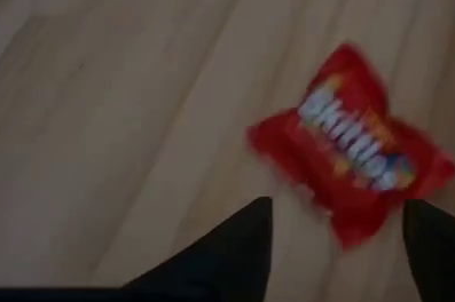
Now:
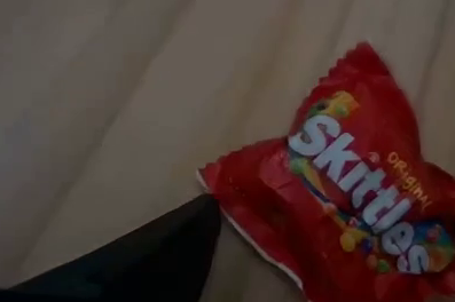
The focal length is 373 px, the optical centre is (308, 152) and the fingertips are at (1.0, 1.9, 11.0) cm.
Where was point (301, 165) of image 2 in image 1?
[308, 122]
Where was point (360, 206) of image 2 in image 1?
[346, 147]
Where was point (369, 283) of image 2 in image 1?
[355, 195]
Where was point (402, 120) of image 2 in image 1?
[374, 90]
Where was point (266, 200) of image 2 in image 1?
[287, 146]
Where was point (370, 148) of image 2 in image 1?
[353, 108]
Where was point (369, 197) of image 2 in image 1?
[352, 141]
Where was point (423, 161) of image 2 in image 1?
[390, 115]
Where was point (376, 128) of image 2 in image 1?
[357, 95]
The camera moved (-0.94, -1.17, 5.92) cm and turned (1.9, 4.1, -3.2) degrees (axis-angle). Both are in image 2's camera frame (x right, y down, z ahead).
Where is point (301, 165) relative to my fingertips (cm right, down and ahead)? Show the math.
In image 1: (308, 122)
Lens distortion: small
With the camera's turn undone = (308, 122) rotated by (-1.9, -4.1, 3.2) degrees = (283, 134)
Shift in y = 134 − 165 = -31 px
Pixels from centre = 134 − 152 = -18 px
Depth = (focal length × move down − pixels from centre × move ahead) ÷ shift = (373 × (-1.17) − (-18) × 5.92) ÷ (-31) = (-436.41 − (-106.56)) ÷ (-31) = -329.85 ÷ (-31) = 10.6 cm
Right of the camera = (x − centre x) × depth ÷ focal length = (301 − 308) × 10.6 ÷ 373 = -0.2 cm
Down from the camera = (y − centre y) × depth ÷ focal length = (165 − 152) × 10.6 ÷ 373 = 0.4 cm
Offset = (right, down, depth) − fingertips = (-0.2, 0.4, 10.6) − (1.0, 1.9, 11.0) = (-1.2, -1.5, -0.4) cm
Would the fingertips close on that exact spot? maybe
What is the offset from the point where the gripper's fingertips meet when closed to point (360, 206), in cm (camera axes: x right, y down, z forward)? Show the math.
In image 1: (346, 147)
Lens distortion: small
With the camera's turn undone = (346, 147) rotated by (-1.9, -4.1, 3.2) degrees = (319, 161)
Shift in y = 161 − 206 = -45 px
Pixels from centre = 161 − 152 = 9 px
Depth = (focal length × move down − pixels from centre × move ahead) ÷ shift = (373 × (-1.17) − 9 × 5.92) ÷ (-45) = (-436.41 − 53.28) ÷ (-45) = -489.69 ÷ (-45) = 10.9 cm
Right of the camera = (x − centre x) × depth ÷ focal length = (360 − 308) × 10.9 ÷ 373 = 1.5 cm
Down from the camera = (y − centre y) × depth ÷ focal length = (206 − 152) × 10.9 ÷ 373 = 1.6 cm
Offset = (right, down, depth) − fingertips = (1.5, 1.6, 10.9) − (1.0, 1.9, 11.0) = (0.5, -0.3, -0.1) cm
Would the fingertips close on that exact spot? yes
